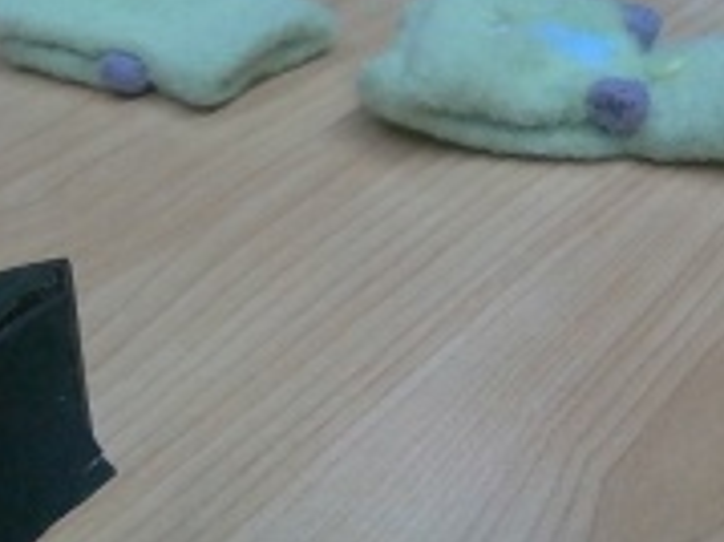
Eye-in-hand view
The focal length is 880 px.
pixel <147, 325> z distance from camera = 199 millimetres
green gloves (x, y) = <163, 22>
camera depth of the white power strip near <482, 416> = can't see any white power strip
